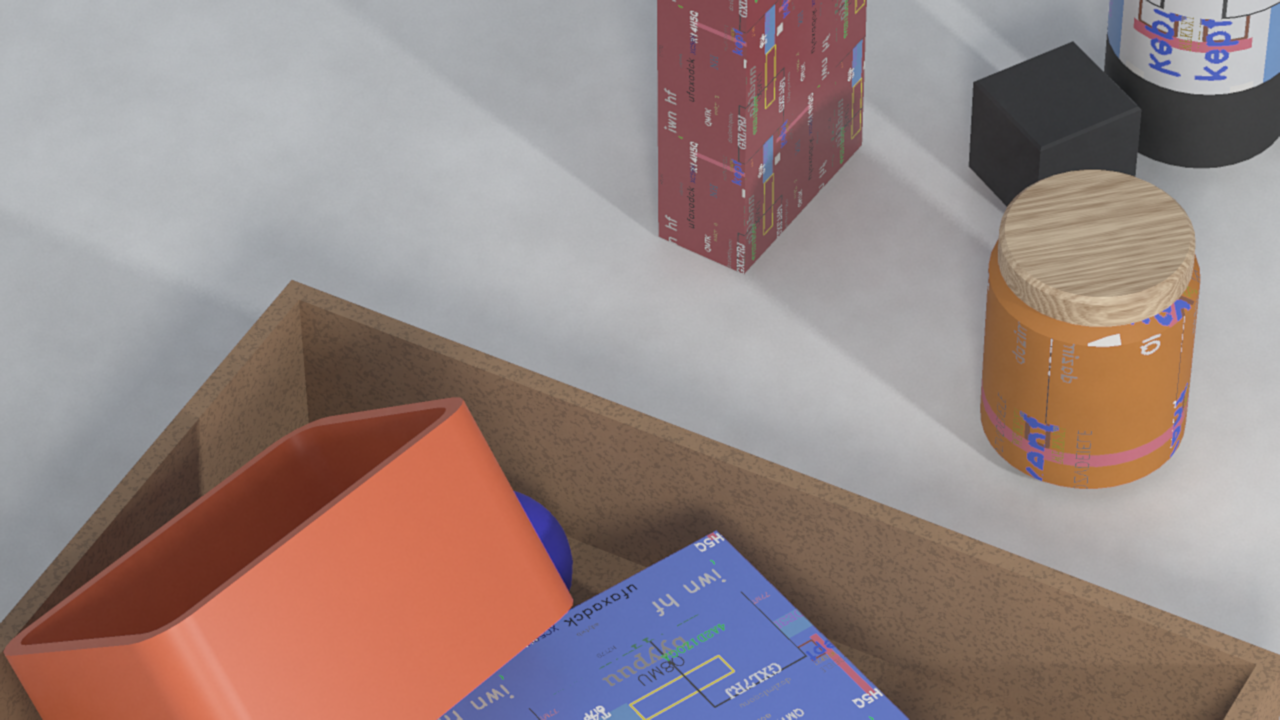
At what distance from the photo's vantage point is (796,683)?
167.0cm

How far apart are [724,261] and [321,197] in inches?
6.55

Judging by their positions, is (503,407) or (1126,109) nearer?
(503,407)

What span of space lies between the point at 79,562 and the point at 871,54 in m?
0.463

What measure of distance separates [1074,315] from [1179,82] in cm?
19.5

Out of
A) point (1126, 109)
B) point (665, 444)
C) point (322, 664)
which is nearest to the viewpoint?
point (322, 664)

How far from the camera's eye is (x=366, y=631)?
1.599 m

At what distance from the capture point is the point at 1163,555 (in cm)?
181.6

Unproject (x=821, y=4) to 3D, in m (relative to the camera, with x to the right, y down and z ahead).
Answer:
(0.070, -0.137, 1.885)

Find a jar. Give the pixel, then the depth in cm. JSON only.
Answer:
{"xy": [1089, 330], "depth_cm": 178.0}

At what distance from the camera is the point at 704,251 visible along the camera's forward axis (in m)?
1.929

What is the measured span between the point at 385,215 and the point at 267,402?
159mm

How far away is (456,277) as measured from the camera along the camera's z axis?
6.315 feet

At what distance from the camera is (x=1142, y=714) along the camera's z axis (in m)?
1.725

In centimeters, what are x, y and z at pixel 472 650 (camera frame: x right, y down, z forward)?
(-5.6, 9.6, 162.3)

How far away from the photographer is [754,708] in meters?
1.662

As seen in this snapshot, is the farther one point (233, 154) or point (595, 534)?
point (233, 154)

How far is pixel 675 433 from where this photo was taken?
175.8 centimetres
